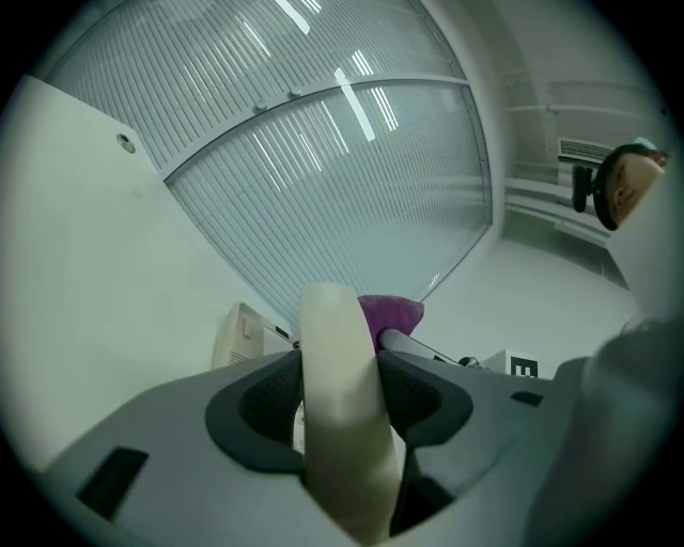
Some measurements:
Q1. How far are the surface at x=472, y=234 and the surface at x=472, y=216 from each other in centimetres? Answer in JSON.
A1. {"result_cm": 14.1}

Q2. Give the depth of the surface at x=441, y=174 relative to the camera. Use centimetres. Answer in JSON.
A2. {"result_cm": 66.8}

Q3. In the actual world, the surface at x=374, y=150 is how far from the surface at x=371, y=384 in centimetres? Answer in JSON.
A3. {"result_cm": 66.2}

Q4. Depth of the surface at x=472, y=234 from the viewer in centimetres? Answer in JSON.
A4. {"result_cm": 99.0}

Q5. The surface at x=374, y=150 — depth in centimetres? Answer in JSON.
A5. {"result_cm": 49.5}

